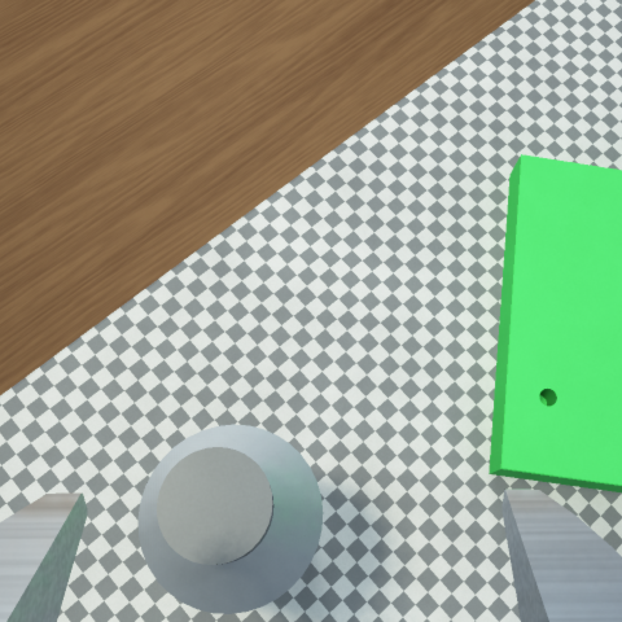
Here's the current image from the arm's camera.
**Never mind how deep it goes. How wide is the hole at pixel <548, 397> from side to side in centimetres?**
1

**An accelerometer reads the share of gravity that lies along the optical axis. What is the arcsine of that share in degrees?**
72

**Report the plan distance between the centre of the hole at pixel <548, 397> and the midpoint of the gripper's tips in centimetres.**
14

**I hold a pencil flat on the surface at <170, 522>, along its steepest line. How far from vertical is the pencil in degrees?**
90

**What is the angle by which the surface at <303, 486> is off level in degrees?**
64

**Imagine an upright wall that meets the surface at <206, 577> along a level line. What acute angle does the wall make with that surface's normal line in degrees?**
64

